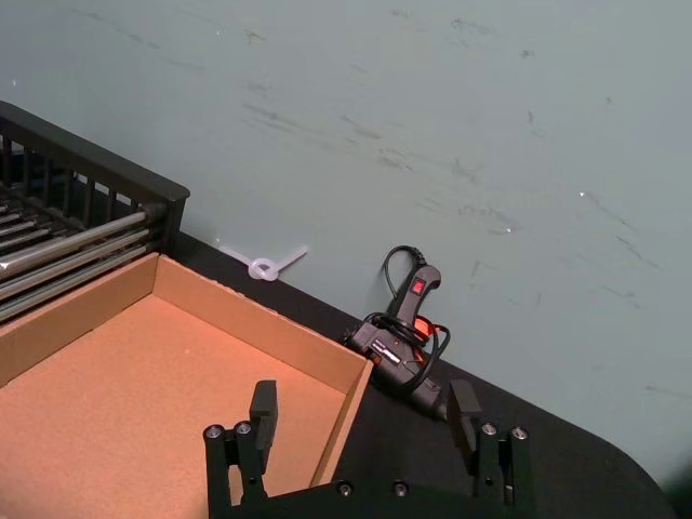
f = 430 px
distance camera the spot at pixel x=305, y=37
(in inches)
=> Approximately 14.2 inches.
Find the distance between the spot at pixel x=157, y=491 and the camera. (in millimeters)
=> Around 227 millimeters.
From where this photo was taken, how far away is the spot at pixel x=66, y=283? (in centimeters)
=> Estimated at 27.4 centimeters.
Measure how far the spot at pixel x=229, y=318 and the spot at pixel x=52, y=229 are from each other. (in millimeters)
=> About 182 millimeters, straight-line.
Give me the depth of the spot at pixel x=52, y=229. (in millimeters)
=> The camera is 372 millimeters from the spot at pixel x=52, y=229.
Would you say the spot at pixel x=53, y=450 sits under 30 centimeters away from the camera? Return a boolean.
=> True
